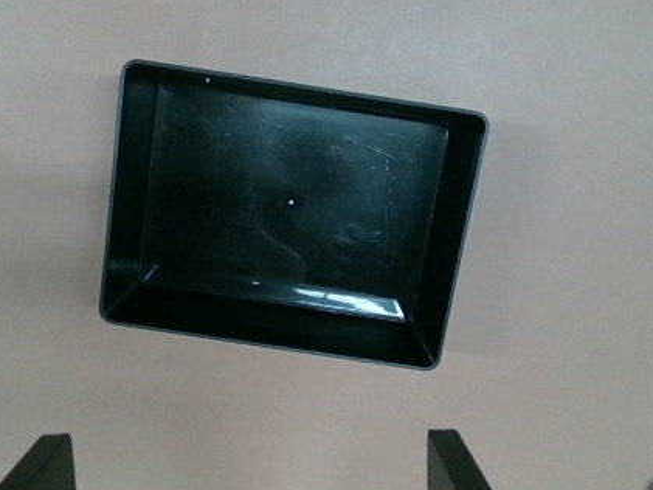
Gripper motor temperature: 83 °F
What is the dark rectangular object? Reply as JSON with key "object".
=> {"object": "tray"}
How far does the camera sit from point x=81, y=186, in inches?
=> approximately 24.5 in
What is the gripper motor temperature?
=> 83 °F
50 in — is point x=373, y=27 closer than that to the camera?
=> yes
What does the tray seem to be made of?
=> It seems to be made of plastic.
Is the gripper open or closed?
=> The gripper is open.
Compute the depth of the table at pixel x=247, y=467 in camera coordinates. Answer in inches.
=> approximately 27.5 in
